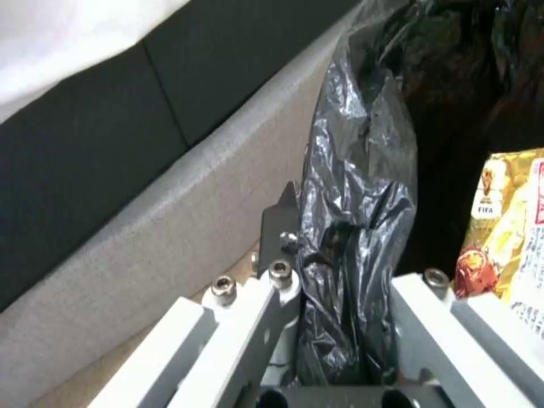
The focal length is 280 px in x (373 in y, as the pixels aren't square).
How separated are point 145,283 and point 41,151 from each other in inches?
6.06

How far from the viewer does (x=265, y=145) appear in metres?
0.35

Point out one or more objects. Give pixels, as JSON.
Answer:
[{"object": "black liner", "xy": [351, 186]}]

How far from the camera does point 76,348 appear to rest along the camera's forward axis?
1.147ft

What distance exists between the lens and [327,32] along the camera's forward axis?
382mm

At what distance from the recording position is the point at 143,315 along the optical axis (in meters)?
0.37

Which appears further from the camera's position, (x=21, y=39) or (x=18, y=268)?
(x=18, y=268)

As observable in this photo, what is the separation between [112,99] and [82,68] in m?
0.04

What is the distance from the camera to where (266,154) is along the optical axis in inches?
13.95

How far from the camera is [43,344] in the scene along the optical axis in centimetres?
32.6

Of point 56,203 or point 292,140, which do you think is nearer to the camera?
point 56,203

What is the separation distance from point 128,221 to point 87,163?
0.06 m

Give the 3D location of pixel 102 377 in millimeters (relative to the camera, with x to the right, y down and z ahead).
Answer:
(-217, 166, 352)

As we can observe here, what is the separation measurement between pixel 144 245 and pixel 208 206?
0.08 metres

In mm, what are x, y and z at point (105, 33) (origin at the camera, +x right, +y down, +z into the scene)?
(-137, -106, 224)

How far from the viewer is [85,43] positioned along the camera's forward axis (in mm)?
217

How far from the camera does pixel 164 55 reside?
0.27 meters

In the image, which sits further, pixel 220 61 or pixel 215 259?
pixel 215 259
